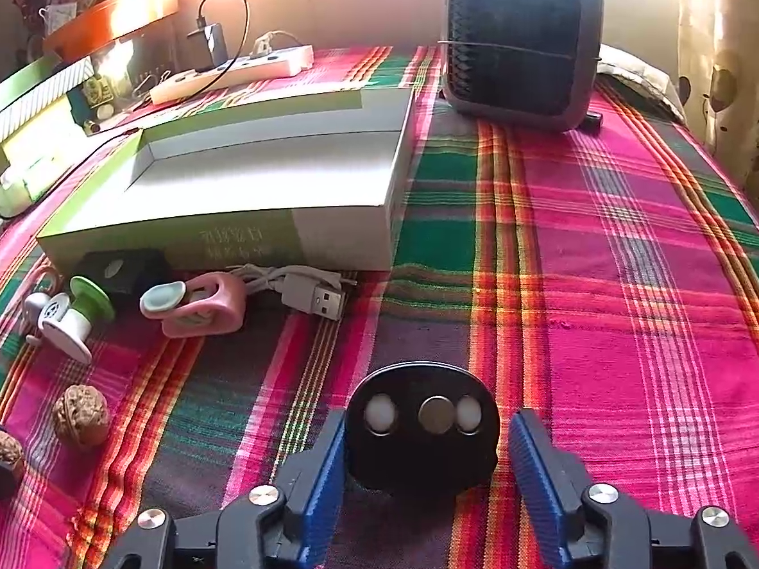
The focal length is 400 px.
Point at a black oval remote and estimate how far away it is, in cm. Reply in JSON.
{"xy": [422, 423], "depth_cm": 10.8}
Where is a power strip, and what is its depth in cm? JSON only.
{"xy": [290, 61], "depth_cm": 38.5}
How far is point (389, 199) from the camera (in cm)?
15.4
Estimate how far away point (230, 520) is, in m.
0.066
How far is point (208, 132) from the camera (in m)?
0.255
